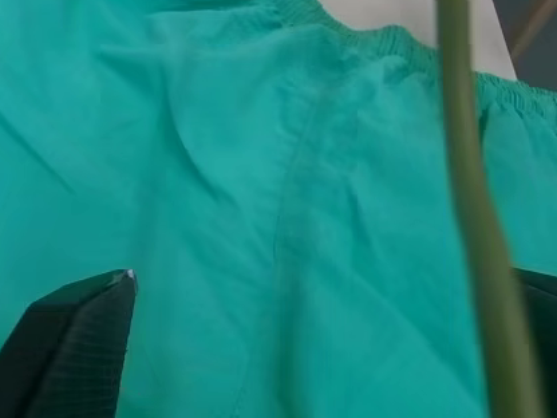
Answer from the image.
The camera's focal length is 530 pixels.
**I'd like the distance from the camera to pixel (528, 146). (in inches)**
10.8 inches

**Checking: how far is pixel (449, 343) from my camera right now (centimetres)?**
17.3 centimetres

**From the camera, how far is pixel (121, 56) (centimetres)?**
23.1 centimetres

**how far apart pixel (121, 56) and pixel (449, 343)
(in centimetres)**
17.6 centimetres

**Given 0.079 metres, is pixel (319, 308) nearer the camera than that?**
Nope

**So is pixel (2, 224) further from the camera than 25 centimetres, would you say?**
Nope

